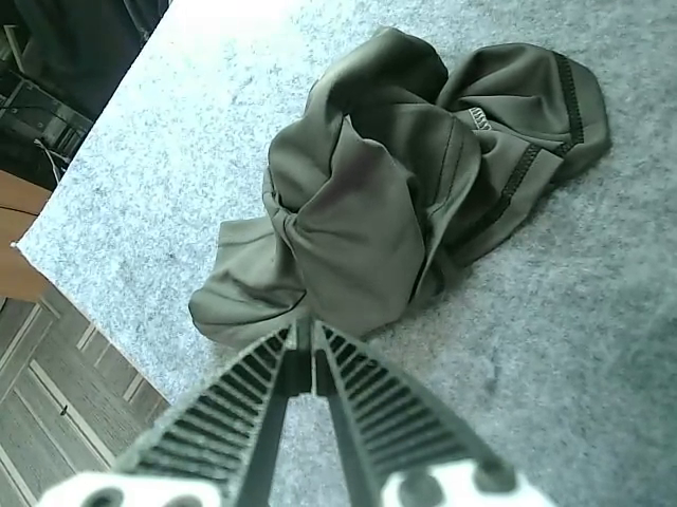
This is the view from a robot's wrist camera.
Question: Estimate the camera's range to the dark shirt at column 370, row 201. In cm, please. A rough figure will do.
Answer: Approx. 22 centimetres.

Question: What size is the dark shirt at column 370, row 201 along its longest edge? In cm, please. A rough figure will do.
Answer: Approx. 25 centimetres.

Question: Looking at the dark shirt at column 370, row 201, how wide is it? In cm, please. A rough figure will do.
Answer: Approx. 11 centimetres.

